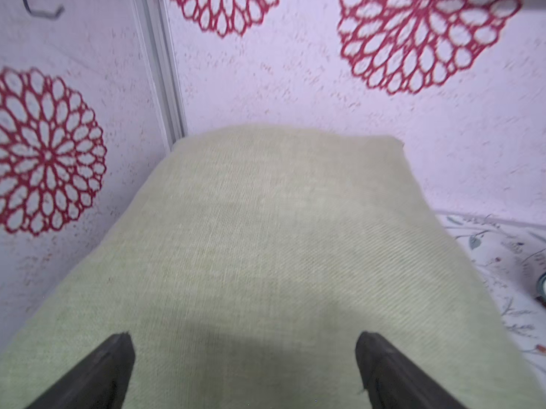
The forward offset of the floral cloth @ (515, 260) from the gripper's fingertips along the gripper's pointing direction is 7.9 inches.
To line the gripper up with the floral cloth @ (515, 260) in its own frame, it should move 13.8 inches to the right and 4.8 inches down.
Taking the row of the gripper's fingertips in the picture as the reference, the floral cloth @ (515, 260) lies above it.
